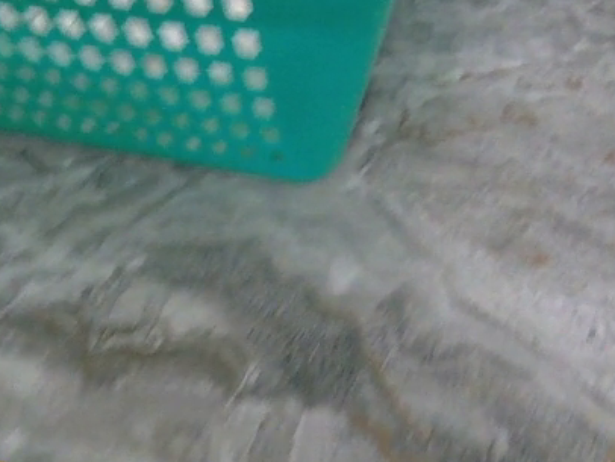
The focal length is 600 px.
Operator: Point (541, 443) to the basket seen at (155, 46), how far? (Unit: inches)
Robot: 6.1
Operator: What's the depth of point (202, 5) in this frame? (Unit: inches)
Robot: 5.9
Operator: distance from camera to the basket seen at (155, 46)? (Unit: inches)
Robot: 6.6
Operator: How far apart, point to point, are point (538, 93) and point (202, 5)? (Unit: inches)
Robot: 6.5
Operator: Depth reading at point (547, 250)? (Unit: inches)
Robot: 8.1
